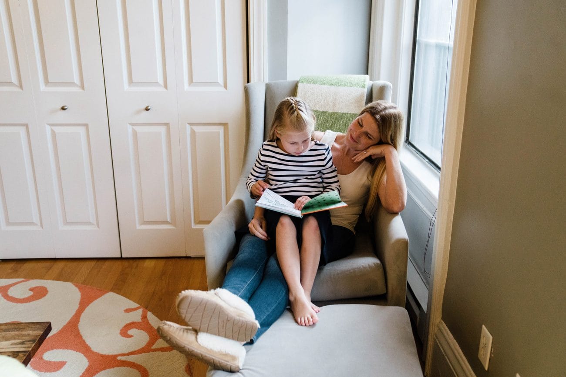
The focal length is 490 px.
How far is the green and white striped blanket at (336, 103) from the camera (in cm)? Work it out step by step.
Opposite edges: (295, 95), (366, 95)
Physical span ≈ 32.9 cm
Apparent span = 366 − 295 = 71 px
Depth = focal length × physical span / apparent span = 490 × 32.9 / 71 = 227.1 cm
